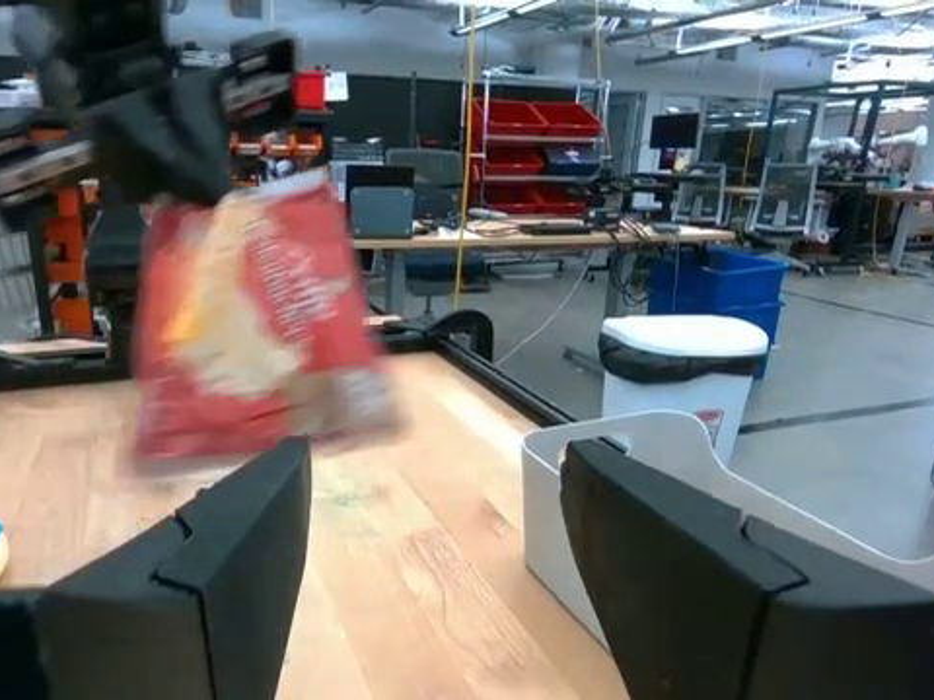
side offset from the gripper to the bag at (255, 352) - 5.8 cm to the left
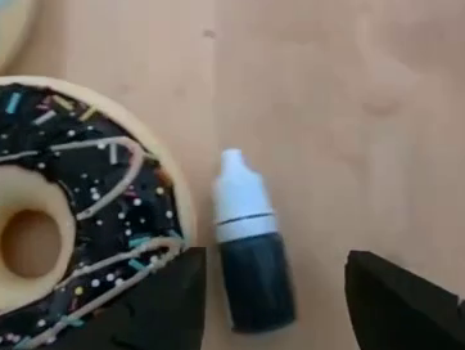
side offset from the gripper to the black-iced donut - 6.1 cm to the left
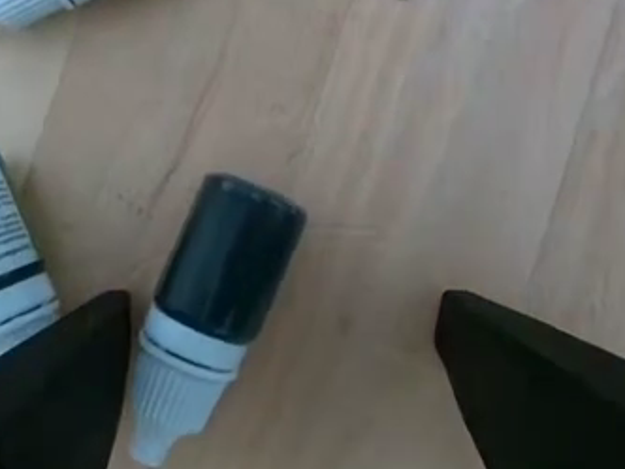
side offset from the gripper to the white ribbed cap at (189, 364) - 1.6 cm to the left
